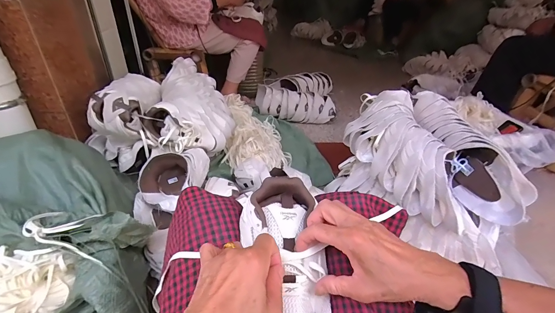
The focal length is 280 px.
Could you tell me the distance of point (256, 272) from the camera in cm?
25.3

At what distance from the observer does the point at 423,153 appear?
658mm

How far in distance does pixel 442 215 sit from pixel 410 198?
78mm

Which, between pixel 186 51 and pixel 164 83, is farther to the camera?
pixel 186 51

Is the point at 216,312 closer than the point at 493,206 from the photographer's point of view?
Yes

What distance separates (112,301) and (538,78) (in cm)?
163.9

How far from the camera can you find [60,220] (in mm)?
526

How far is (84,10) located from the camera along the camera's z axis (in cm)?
89.2

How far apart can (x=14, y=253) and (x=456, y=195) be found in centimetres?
101.7

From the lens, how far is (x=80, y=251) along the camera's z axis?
523mm

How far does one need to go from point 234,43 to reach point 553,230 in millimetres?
1447

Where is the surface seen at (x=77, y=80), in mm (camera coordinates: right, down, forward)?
(-648, -245, 902)

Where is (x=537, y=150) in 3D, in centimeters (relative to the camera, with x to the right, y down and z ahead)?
(95.7, -2.1, 102.4)

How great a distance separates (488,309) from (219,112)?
34.35 inches

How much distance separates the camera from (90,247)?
52.3 centimetres

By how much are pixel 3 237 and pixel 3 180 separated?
213 millimetres

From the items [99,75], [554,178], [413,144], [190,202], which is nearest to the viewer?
[190,202]

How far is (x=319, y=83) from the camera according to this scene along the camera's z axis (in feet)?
5.000

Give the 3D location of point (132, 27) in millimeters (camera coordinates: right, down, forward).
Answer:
(-661, -584, 1263)

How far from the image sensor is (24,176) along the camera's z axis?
2.191 ft

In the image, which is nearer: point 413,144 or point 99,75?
point 413,144

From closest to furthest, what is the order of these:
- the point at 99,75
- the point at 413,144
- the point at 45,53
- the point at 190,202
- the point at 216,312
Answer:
1. the point at 216,312
2. the point at 190,202
3. the point at 413,144
4. the point at 45,53
5. the point at 99,75

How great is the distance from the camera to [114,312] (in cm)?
50.0
